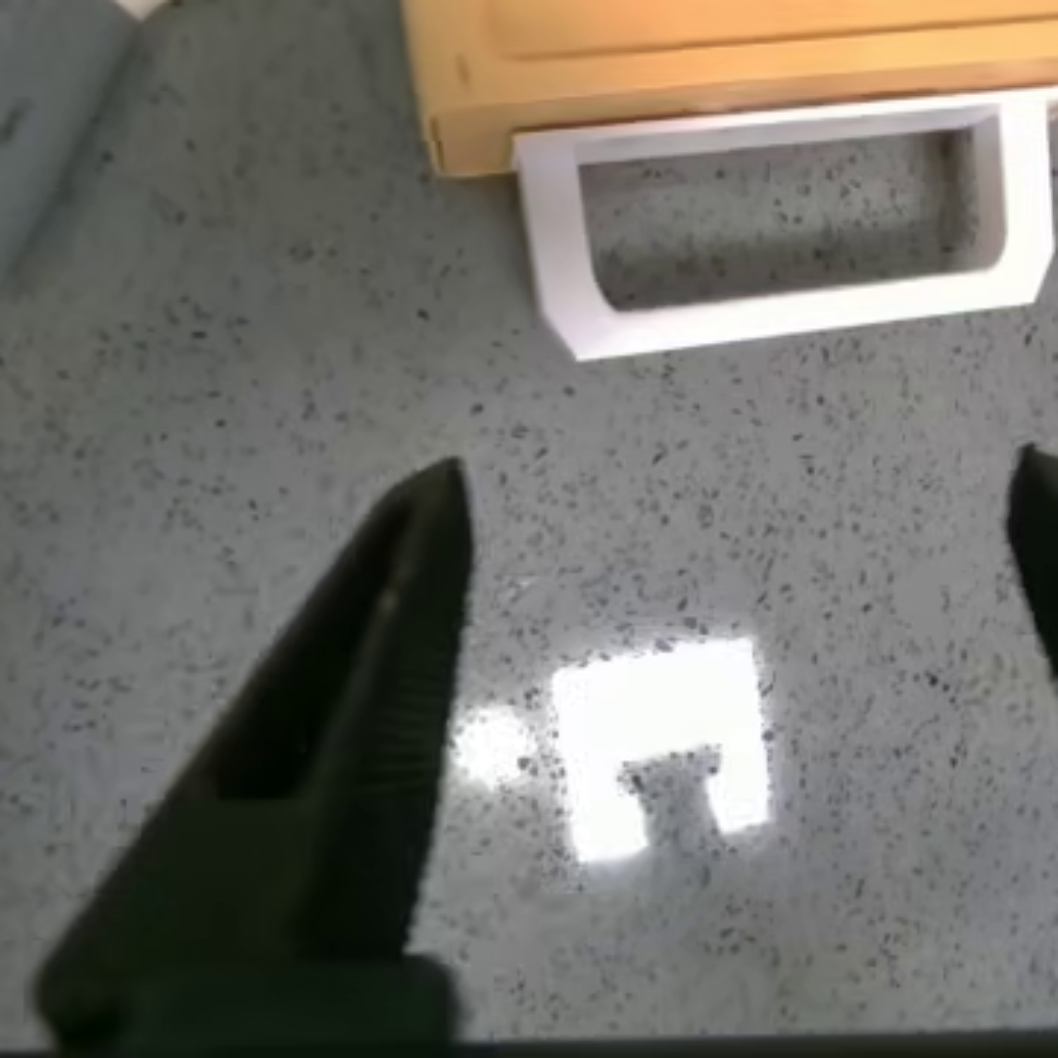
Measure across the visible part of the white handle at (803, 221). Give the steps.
Real size ≈ 14.5 cm
Edges: (529, 249), (1050, 197)
Size in pixels = √((1050 − 529)² + (249 − 197)²) = 524 px
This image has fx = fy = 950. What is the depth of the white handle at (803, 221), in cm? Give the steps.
Distance from the camera = focal length × real size ÷ size in pixels = 950 × 14.5 ÷ 524 = 26.3 cm
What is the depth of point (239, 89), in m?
0.26
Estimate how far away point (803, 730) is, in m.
0.32
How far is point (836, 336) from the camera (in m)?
0.30
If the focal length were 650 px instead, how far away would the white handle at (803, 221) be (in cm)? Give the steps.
Distance from the camera = focal length × real size ÷ size in pixels = 650 × 14.5 ÷ 524 = 18.0 cm
